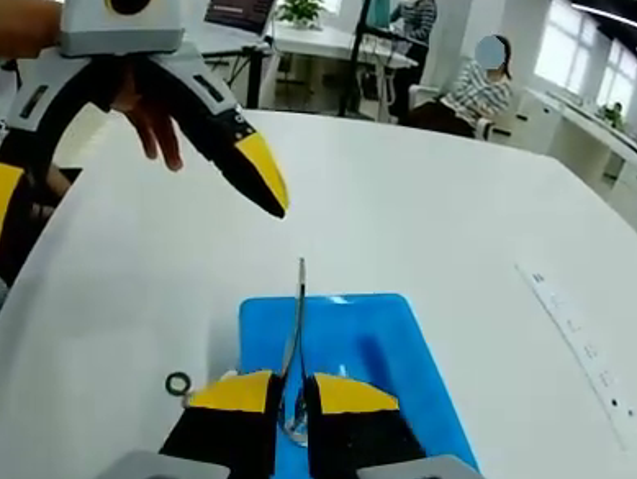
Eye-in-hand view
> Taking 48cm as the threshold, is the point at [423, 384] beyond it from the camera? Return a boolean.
False
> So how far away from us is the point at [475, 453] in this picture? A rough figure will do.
21cm.
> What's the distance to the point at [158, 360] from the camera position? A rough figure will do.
It's about 23cm away.
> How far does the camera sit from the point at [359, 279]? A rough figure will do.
Around 34cm.
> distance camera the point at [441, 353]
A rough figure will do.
Somewhere near 28cm.
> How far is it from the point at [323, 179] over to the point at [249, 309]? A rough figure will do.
30cm
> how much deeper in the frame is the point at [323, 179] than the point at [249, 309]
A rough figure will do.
Just about 26cm.
